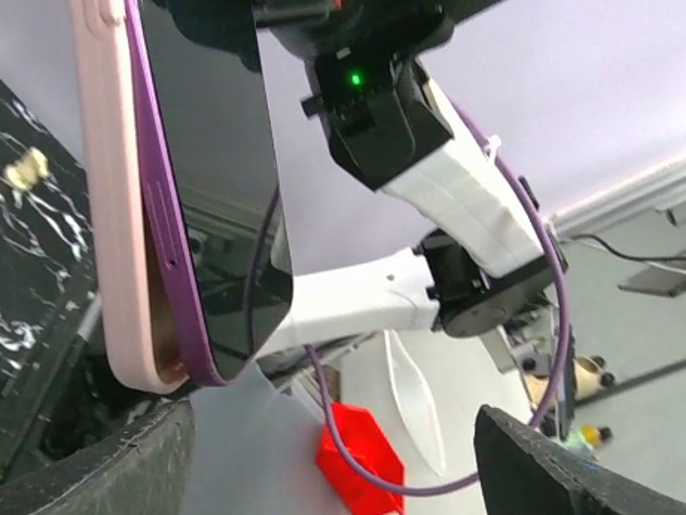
Q: I want to know the distance between the gripper fingertips and the purple-edged phone at (209,162). [millimetres]
A: 69
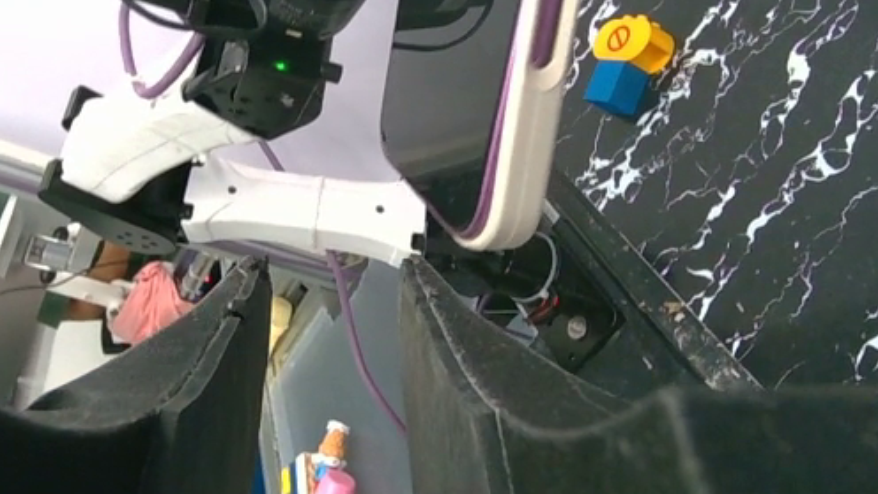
Q: I want to know the distance between the gripper fingertips and the phone at (553,11). [millimetres]
A: 68
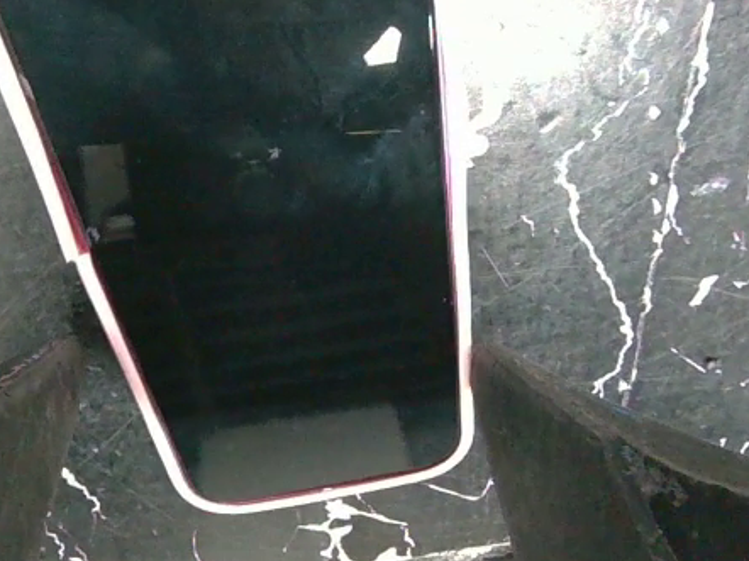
Q: I want to know the distance between the gripper fingertips and the phone at (231,170). [millimetres]
A: 47
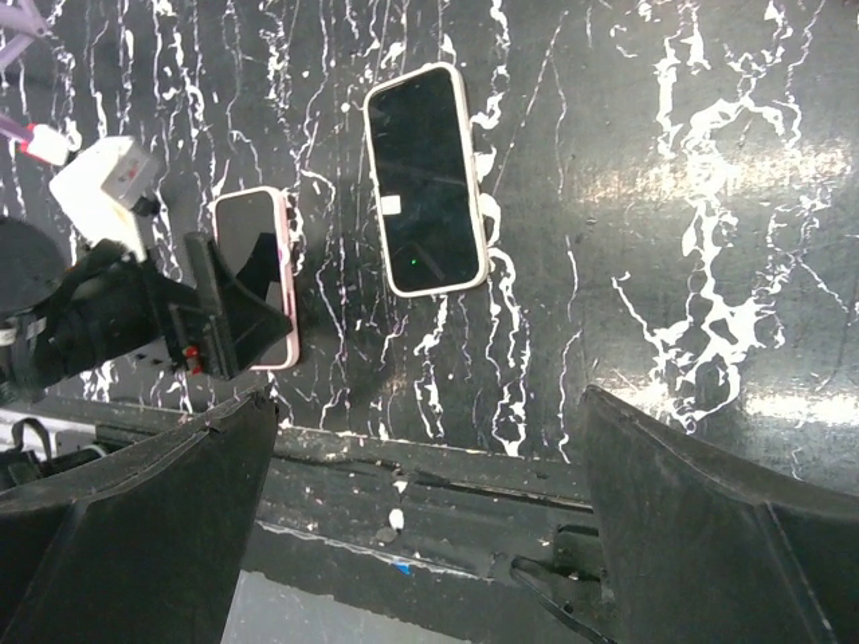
Q: I want to know the distance between the gripper fingertips and the cream-cased phone at (426,179). [millimetres]
A: 245
